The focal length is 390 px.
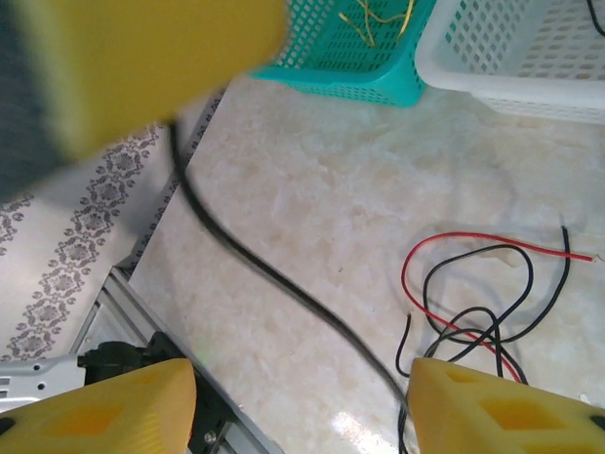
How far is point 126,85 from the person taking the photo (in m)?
0.044

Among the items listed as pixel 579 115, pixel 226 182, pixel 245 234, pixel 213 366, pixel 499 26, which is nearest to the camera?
pixel 579 115

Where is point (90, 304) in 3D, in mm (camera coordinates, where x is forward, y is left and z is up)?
(709, 398, -145)

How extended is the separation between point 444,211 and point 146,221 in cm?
56.8

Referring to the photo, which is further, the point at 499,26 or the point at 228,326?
the point at 228,326

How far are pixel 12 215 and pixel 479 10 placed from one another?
0.672 meters

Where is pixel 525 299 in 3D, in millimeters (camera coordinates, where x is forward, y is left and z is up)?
(308, -180, -58)

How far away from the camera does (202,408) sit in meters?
0.456

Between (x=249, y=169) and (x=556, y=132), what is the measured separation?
1.248ft

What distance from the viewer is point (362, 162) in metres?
0.449

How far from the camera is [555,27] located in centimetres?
35.7

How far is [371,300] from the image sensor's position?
1.270 feet

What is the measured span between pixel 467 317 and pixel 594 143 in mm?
177

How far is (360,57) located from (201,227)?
33.3 cm

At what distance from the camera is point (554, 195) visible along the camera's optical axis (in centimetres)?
32.0

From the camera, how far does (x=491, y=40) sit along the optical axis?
355 mm

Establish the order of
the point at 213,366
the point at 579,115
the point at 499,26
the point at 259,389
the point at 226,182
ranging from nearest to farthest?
the point at 579,115 → the point at 499,26 → the point at 259,389 → the point at 213,366 → the point at 226,182

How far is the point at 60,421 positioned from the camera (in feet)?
0.211

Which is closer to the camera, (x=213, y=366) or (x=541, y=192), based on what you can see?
(x=541, y=192)

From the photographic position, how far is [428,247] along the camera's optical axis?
0.369 metres

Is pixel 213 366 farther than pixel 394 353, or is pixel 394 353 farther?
pixel 213 366

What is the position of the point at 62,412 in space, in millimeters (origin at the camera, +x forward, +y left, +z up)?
(66, 42, -33)

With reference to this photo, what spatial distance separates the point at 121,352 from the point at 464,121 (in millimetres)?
442
